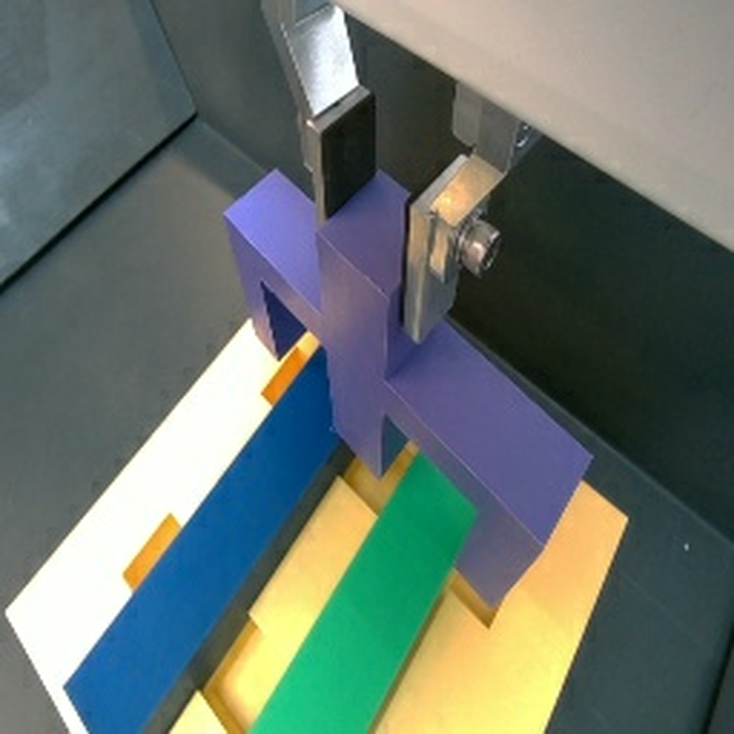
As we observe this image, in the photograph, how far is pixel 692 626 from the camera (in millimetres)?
257

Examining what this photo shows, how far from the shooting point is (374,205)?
15.1cm

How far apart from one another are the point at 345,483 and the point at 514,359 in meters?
0.147

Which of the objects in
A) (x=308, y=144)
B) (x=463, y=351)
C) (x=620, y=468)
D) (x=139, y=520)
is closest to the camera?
(x=308, y=144)

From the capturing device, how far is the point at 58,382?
0.343m

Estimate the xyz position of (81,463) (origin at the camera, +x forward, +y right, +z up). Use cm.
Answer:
(31.6, -19.7, -5.2)

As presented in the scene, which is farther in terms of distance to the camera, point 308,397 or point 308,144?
point 308,397

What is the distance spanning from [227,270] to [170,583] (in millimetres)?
223

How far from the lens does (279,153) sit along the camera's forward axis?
1.289 feet

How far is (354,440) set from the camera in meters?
0.219

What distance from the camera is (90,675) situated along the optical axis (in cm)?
18.8

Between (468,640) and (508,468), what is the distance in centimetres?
9.9

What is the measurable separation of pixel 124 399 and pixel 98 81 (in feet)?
0.796

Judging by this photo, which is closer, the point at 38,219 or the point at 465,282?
the point at 465,282

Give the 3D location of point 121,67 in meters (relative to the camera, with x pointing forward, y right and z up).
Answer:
(0.423, -0.226, 0.215)

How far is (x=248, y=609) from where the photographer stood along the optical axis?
219mm

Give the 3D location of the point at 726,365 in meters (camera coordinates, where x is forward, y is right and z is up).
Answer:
(0.230, 0.191, 0.000)

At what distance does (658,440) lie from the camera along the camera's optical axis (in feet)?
0.909

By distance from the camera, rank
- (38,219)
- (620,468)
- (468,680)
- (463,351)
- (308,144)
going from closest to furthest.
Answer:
1. (308,144)
2. (463,351)
3. (468,680)
4. (620,468)
5. (38,219)

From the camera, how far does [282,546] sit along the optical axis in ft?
0.728

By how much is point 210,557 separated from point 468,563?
0.383 ft
